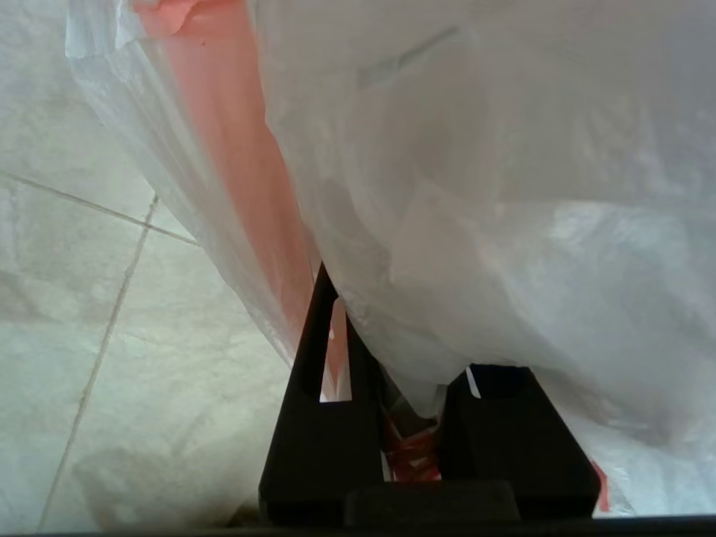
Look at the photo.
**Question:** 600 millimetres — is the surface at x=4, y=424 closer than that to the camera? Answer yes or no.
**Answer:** yes

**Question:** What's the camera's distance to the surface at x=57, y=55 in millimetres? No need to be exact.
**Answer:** ~308 millimetres

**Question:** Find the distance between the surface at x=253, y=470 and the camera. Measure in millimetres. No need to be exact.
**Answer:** ~499 millimetres

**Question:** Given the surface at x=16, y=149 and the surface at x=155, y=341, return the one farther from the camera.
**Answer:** the surface at x=155, y=341

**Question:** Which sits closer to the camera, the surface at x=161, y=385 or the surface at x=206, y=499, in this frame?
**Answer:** the surface at x=161, y=385

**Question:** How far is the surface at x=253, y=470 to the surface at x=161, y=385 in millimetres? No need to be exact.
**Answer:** ~143 millimetres

